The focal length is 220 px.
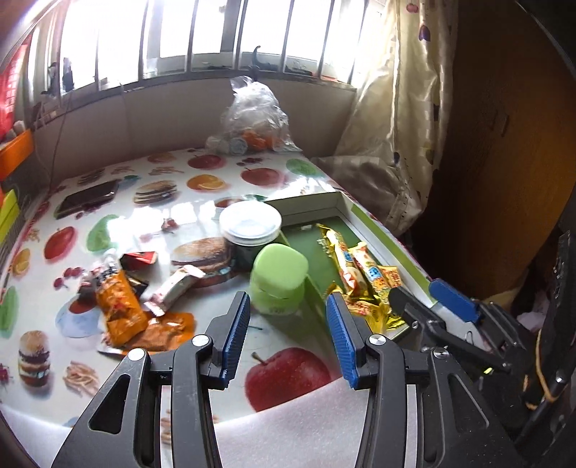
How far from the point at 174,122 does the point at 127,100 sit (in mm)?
156

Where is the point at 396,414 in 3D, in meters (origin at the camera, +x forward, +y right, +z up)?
(0.041, 0.030, -0.047)

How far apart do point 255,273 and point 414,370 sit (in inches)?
5.59

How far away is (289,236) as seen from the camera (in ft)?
0.985

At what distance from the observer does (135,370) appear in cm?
5.4

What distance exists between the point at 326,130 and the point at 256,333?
677 millimetres

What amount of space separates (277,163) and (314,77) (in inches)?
13.95

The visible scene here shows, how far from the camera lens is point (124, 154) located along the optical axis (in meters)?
0.448

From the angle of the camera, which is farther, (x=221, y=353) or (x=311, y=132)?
(x=311, y=132)

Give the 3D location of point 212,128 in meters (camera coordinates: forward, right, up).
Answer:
(0.531, -0.204, 0.315)

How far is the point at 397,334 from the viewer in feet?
0.658

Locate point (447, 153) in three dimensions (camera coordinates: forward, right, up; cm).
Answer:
(52.2, 51.1, 27.9)

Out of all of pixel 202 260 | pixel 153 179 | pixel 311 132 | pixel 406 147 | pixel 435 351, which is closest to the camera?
pixel 435 351

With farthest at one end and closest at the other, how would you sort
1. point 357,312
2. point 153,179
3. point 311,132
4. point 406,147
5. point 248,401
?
point 311,132 → point 406,147 → point 153,179 → point 357,312 → point 248,401

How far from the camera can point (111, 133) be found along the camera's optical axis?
1.278 ft

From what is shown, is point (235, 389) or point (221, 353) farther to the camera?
point (235, 389)

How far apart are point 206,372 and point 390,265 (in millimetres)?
258

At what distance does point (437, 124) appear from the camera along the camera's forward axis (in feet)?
1.520

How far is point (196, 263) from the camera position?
250 millimetres

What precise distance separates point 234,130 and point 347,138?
40.0 centimetres

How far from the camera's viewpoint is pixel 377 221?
31.3 cm

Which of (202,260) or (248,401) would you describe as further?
(202,260)

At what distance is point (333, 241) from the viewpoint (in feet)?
0.903
